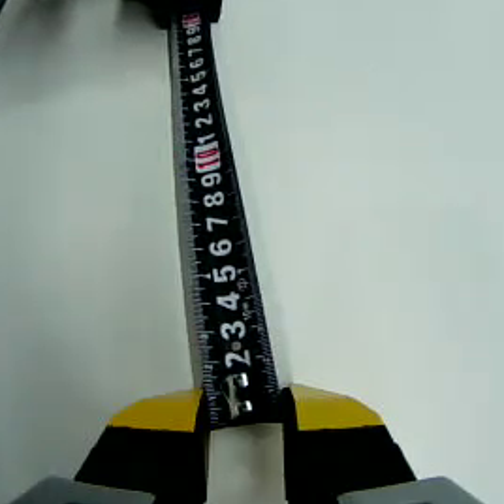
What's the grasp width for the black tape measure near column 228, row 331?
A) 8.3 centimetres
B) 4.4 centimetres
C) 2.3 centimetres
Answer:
C) 2.3 centimetres
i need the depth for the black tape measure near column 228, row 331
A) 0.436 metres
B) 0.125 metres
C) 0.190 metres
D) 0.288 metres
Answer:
B) 0.125 metres
